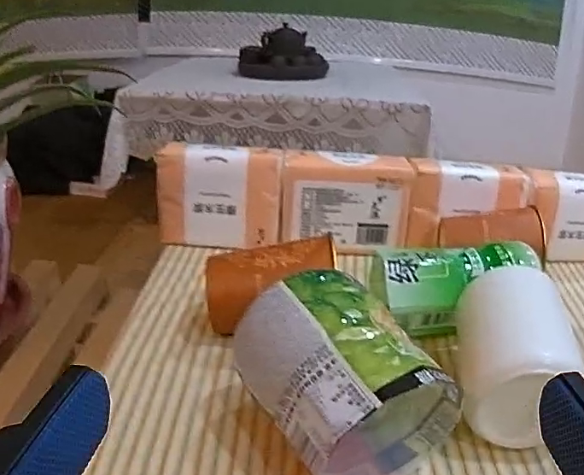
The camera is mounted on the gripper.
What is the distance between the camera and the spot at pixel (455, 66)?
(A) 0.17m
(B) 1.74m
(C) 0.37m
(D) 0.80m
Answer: B
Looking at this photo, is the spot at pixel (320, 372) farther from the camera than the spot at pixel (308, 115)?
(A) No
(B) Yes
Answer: A
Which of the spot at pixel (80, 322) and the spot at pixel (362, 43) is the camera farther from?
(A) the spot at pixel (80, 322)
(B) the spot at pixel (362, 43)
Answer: B
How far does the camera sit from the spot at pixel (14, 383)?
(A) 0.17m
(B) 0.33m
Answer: B
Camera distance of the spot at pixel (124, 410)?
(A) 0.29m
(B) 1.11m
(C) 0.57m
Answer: A
